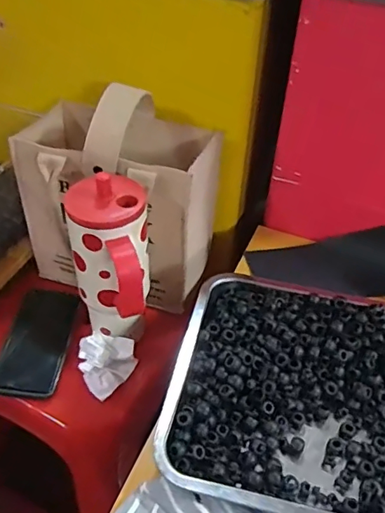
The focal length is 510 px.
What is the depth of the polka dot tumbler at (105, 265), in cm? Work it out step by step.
Edge pixels: (106, 172), (111, 337)
True size ≈ 18.3 cm
Size in the image = √((111 − 106)² + (337 − 172)²) = 165 px
Depth = focal length × true size ÷ size in the image = 510 × 18.3 ÷ 165 = 56.6 cm
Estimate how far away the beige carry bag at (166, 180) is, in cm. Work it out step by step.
Edge pixels: (150, 93), (151, 305)
True size ≈ 27.6 cm
Size in the image = √((151 − 150)² + (305 − 93)²) = 212 px
Depth = focal length × true size ÷ size in the image = 510 × 27.6 ÷ 212 = 66.4 cm
